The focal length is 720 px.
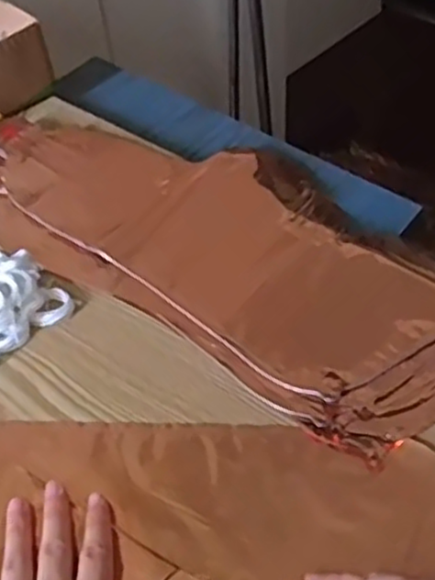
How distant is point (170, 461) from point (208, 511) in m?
0.04

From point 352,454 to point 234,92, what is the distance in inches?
39.86

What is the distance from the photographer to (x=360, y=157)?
3.306 feet

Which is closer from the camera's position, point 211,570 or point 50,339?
point 211,570

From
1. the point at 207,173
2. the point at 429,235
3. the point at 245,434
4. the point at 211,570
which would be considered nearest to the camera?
the point at 211,570

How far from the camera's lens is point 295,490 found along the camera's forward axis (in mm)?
444

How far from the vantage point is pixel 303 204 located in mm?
636

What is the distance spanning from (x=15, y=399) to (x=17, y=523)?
0.323 feet

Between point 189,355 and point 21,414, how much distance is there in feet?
0.39

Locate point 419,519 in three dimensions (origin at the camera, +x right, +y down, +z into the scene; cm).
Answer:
(12.4, 14.1, 42.3)

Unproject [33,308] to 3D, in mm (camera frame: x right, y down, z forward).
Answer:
(-132, 15, 539)

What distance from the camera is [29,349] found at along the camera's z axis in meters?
0.53

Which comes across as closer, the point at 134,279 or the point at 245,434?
the point at 245,434

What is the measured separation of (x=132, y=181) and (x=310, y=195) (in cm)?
15.4

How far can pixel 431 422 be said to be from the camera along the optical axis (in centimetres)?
46.9

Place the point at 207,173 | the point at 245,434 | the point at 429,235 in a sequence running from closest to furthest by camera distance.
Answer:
1. the point at 245,434
2. the point at 207,173
3. the point at 429,235

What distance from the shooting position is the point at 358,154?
3.312 ft

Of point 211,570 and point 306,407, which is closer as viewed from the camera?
point 211,570

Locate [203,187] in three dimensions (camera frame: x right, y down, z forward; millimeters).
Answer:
(-11, -87, 634)

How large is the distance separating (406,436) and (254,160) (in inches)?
12.10

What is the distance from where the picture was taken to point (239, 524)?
0.43 meters

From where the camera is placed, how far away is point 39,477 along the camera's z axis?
1.516 feet

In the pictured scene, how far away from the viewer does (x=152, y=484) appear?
45.6 centimetres
